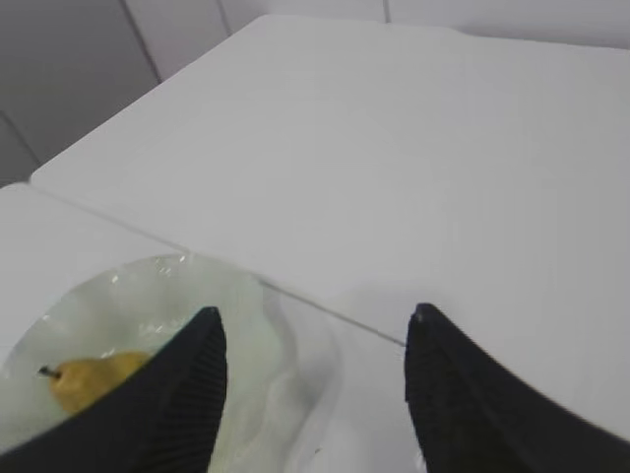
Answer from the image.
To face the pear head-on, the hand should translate 15.7 centimetres left and 16.7 centimetres down.
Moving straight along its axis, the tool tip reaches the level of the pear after 16.2 centimetres.
